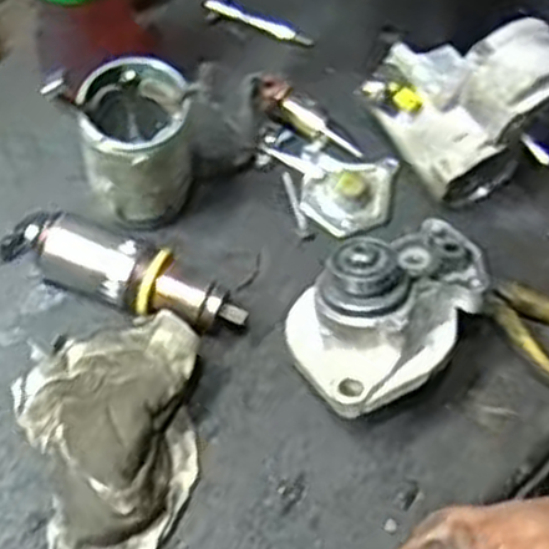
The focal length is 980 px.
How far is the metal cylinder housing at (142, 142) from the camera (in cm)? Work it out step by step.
Edge pixels: (130, 56), (140, 230)
Physical size ≈ 12.3 cm
Size in the image = √((140 - 130)² + (230 - 56)²) = 174 px
Depth = focal length · physical size / size in the image = 980 · 12.3 / 174 = 69.3 cm
